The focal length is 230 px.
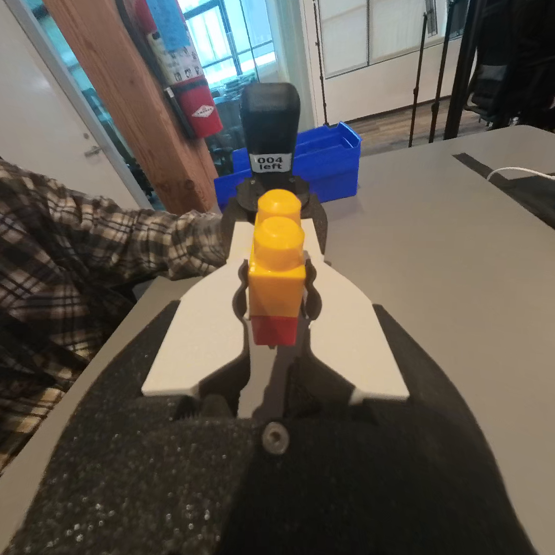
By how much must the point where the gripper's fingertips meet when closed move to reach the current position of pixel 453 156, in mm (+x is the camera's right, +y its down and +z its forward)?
(380, -252, 359)

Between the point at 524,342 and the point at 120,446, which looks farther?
the point at 524,342

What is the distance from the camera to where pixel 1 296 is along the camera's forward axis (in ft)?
0.929

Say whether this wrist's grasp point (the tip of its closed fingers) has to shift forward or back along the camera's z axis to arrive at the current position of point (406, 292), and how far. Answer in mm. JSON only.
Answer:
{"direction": "forward", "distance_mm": 123}

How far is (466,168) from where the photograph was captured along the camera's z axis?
1.466 ft

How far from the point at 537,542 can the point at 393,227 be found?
0.329 m

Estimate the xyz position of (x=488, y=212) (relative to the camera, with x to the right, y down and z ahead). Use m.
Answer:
(0.304, -0.093, 0.336)

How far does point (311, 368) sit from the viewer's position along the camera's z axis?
71mm

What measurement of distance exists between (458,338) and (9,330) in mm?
502

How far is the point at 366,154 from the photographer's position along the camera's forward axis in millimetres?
2918

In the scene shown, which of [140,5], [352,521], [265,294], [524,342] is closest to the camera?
[352,521]

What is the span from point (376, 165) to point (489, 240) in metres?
0.357

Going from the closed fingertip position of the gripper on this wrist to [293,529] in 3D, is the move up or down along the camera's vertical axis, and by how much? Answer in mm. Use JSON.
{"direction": "down", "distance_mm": 51}

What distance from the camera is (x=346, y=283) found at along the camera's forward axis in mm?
106

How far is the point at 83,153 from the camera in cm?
176.3

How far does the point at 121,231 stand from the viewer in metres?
0.395

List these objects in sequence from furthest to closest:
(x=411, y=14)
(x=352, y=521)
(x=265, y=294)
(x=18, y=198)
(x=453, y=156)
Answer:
(x=411, y=14) > (x=453, y=156) > (x=18, y=198) > (x=265, y=294) > (x=352, y=521)

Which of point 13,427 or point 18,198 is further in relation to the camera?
point 18,198

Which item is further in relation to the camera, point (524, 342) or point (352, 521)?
point (524, 342)

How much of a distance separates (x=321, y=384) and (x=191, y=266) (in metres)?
0.359

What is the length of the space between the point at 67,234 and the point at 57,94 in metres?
2.141

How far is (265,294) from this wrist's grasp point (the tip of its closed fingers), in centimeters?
2.4

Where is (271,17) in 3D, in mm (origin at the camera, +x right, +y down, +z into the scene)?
(-90, -3765, 3372)

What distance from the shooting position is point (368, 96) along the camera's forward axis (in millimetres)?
4025

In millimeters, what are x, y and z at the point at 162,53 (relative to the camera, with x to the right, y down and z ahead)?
(-289, -562, 583)

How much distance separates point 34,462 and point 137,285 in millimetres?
399

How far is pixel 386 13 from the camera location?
343.0cm
